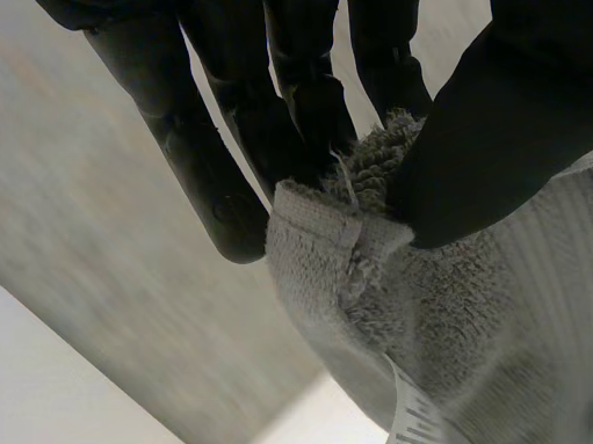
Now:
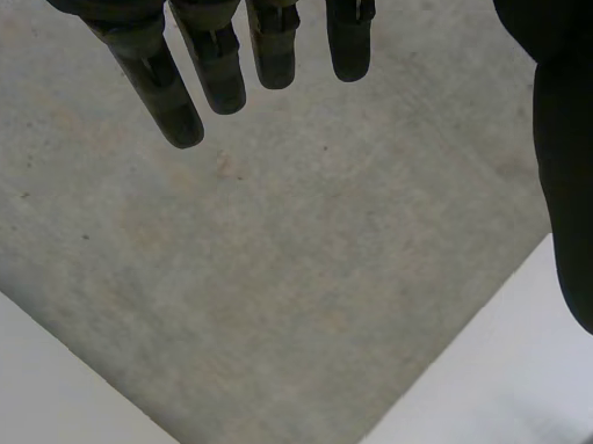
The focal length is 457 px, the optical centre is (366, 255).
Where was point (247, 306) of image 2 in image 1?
[200, 271]
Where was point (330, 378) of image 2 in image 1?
[273, 341]
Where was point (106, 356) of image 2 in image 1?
[53, 311]
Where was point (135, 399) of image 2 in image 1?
[82, 353]
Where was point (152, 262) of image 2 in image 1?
[107, 222]
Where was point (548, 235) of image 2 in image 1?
hidden
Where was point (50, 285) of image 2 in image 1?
out of view
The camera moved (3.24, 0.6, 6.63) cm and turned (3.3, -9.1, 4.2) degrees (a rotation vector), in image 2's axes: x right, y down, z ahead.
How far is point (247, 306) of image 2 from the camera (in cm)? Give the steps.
In image 1: (200, 271)
Lens distortion: small
With the camera's turn undone = (200, 271) rotated by (-3.3, 9.1, -4.2) degrees = (280, 305)
Disparity in x = 280 − 247 = 33 px
Pixels from centre = 280 − 366 = -86 px
Depth = (focal length × move right − pixels from centre × move ahead) ÷ disparity = (457 × 3.24 − (-86) × 6.63) ÷ 33 = (1480.68 − (-570.18)) ÷ 33 = 2050.86 ÷ 33 = 62.1 cm
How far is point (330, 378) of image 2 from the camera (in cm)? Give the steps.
In image 1: (273, 341)
Lens distortion: small
With the camera's turn undone = (273, 341) rotated by (-3.3, 9.1, -4.2) degrees = (354, 371)
Disparity in x = 354 − 330 = 24 px
Pixels from centre = 354 − 366 = -12 px
Depth = (focal length × move right − pixels from centre × move ahead) ÷ disparity = (457 × 3.24 − (-12) × 6.63) ÷ 24 = (1480.68 − (-79.56)) ÷ 24 = 1560.24 ÷ 24 = 65.0 cm
